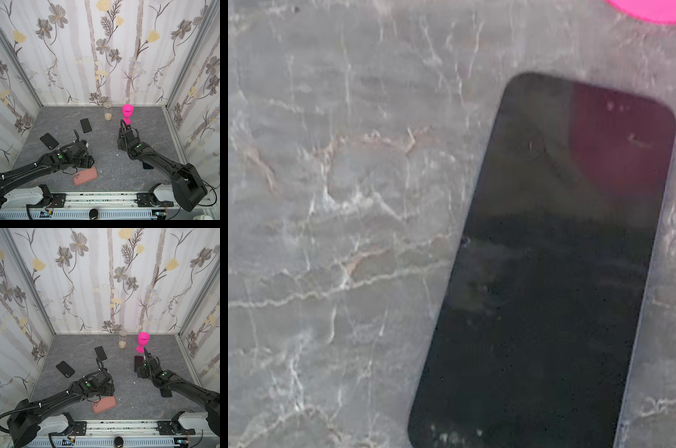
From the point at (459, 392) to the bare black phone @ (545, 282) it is 48 mm.
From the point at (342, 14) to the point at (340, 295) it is 118 mm.
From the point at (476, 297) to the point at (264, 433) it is 85 mm.
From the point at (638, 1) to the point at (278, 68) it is 154 mm.
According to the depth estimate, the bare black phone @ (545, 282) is 209 mm from the camera.
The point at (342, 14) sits 279 mm from the camera.
